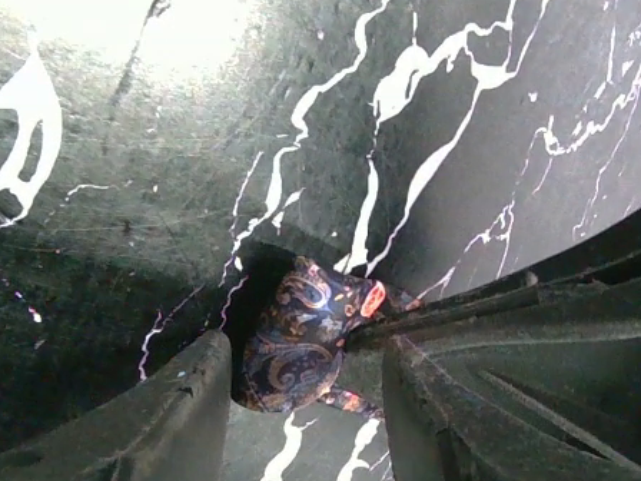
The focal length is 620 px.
Q1. From the camera, how far is pixel <125, 271>?
a) 0.079 meters
b) 0.127 meters
A1. b

Q2. In this picture, how far from the camera is pixel <286, 112>?
a) 0.292 meters
b) 0.138 meters
c) 0.424 meters
d) 0.201 meters
A2. b

Q3. Between pixel <136, 96> and pixel <500, 444>, which is at greater depth?
a) pixel <136, 96>
b) pixel <500, 444>
A3. a

Q4. Which lies at the greater depth: pixel <541, 249> or pixel <253, 80>?
a) pixel <541, 249>
b) pixel <253, 80>
A4. a

Q5. What depth would a depth sensor at the camera report for pixel <447, 259>?
a) 0.125 meters
b) 0.463 meters
c) 0.194 meters
d) 0.300 meters
A5. c

